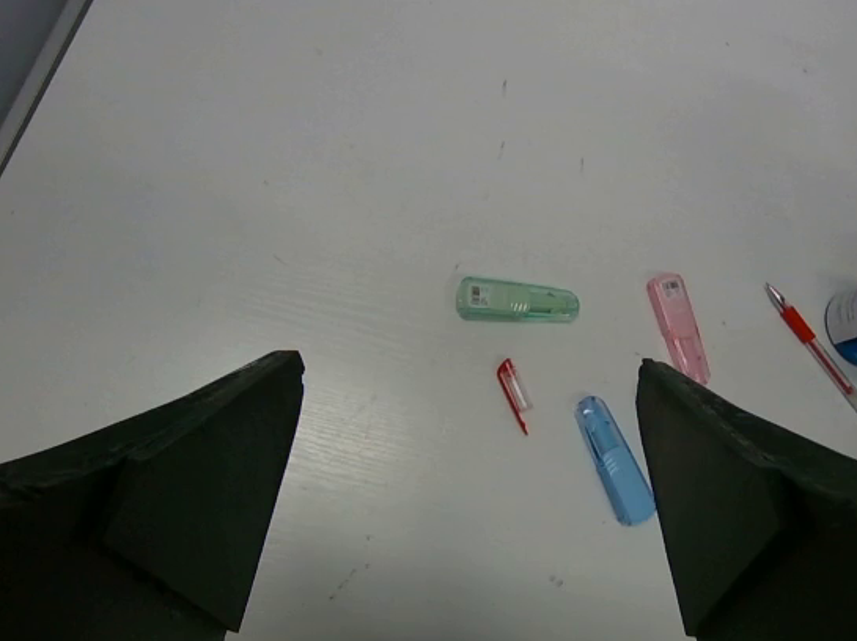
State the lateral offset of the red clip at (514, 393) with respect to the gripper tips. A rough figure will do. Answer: 2 cm to the right
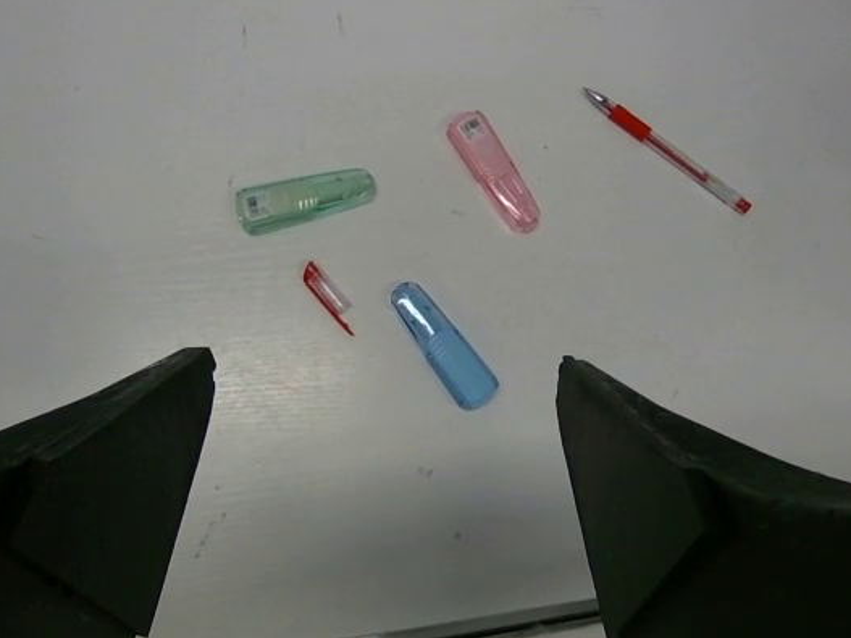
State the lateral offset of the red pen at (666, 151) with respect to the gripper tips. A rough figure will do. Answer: 18 cm to the right
